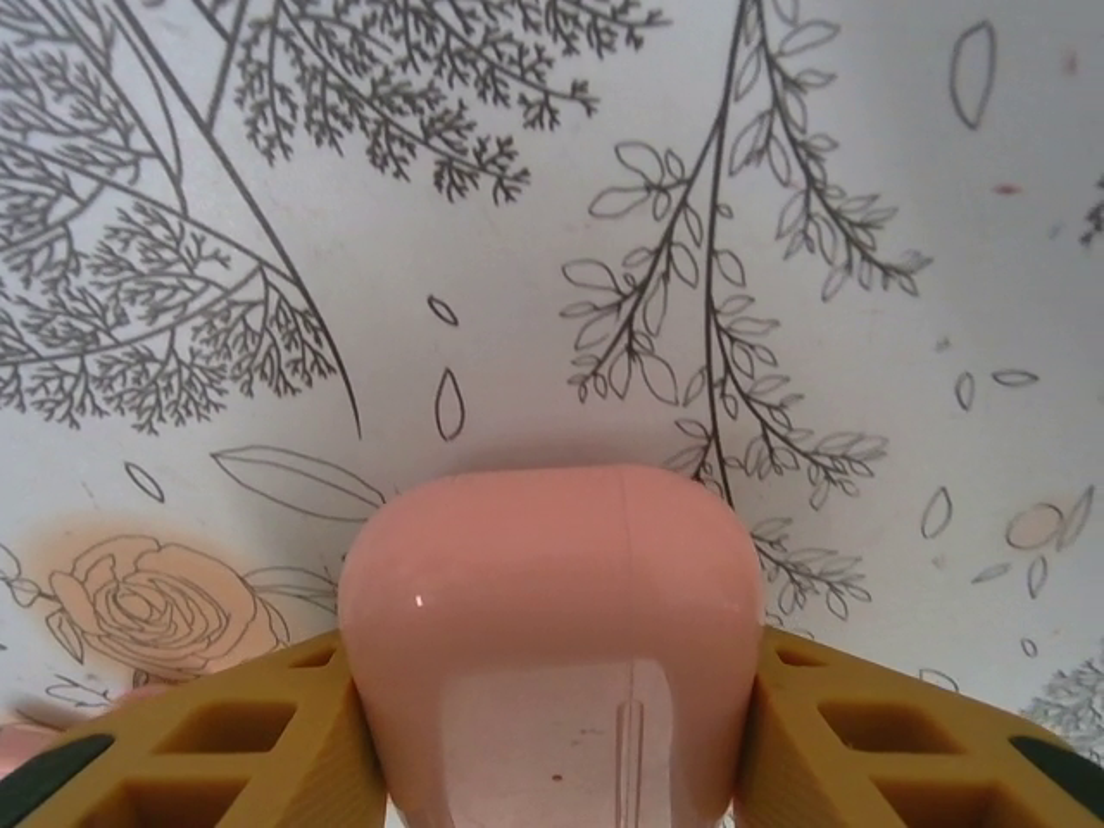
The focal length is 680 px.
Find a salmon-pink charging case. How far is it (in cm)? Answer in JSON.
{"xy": [554, 625], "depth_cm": 6.3}
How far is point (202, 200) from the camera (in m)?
0.06
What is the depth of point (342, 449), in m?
0.08
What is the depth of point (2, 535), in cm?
8.2
